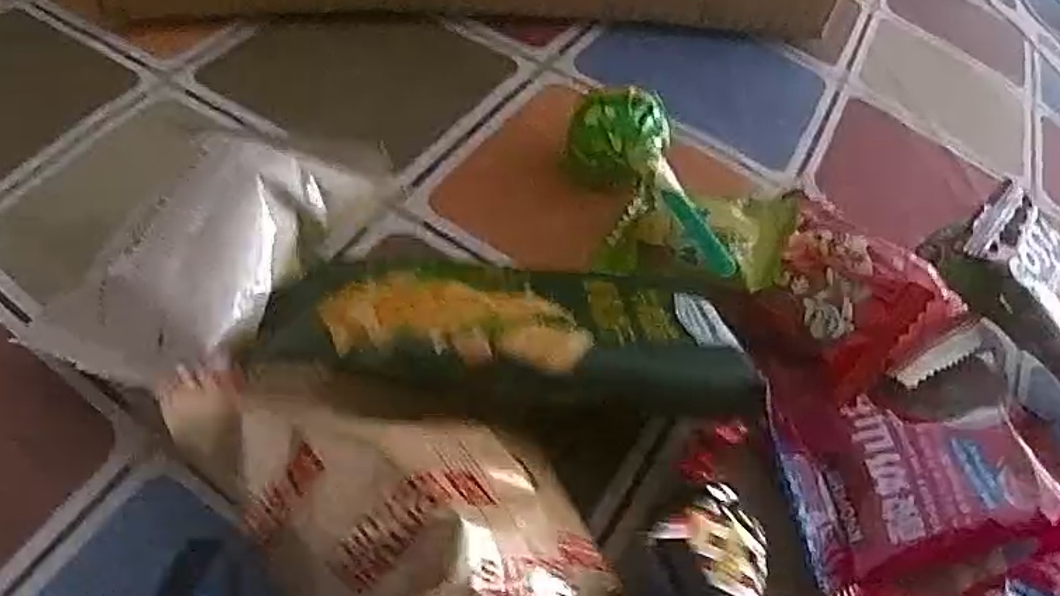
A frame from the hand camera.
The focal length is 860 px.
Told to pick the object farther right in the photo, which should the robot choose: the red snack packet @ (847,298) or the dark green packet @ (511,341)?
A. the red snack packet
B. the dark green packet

A.

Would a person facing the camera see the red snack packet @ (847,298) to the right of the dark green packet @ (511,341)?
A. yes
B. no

B.

